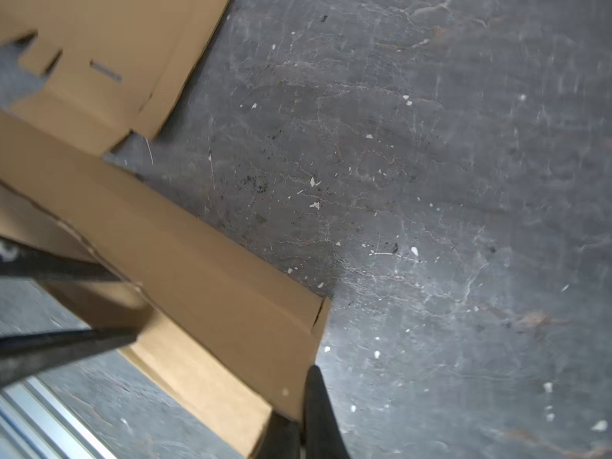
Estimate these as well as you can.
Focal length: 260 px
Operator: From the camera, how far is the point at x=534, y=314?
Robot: 242mm
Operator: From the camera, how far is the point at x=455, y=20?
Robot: 272mm
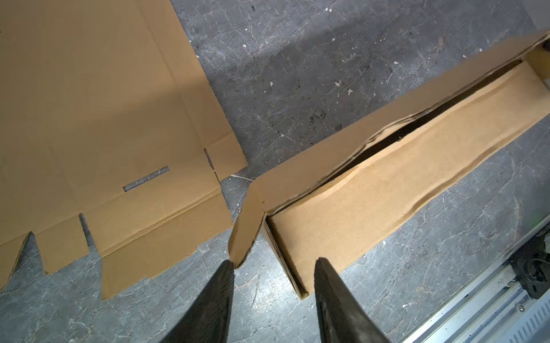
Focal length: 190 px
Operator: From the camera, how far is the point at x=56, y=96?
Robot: 244mm
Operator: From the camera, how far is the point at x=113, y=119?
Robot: 253mm
